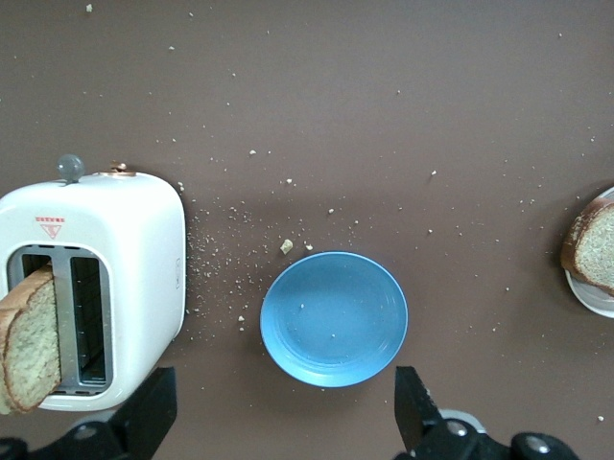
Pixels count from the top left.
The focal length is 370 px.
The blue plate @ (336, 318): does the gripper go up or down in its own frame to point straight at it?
down
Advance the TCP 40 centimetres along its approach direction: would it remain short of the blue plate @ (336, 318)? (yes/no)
No.
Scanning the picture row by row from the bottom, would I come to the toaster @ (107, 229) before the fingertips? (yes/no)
No.
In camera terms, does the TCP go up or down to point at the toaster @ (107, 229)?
up
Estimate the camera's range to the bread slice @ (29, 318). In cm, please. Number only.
30.3
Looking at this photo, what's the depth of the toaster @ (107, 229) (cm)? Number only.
31.9
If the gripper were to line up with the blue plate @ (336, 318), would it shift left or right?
right
